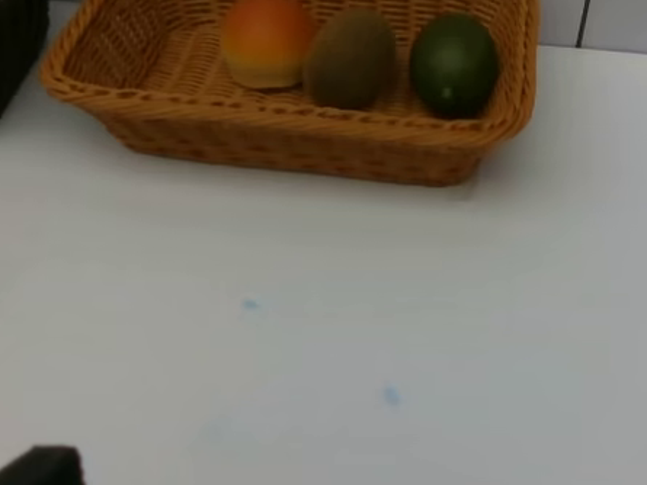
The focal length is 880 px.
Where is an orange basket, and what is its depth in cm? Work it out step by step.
Position in the image: (294, 140)
Edge pixels: (55, 38), (536, 82)
Apparent span = √((536 - 55)² + (82 - 38)²) = 483 px
True span ≈ 29.2 cm
Distance = focal length × true span / apparent span = 880 × 29.2 / 483 = 53.2 cm
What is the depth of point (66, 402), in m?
0.441
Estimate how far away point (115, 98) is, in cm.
50.7
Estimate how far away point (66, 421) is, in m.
0.434
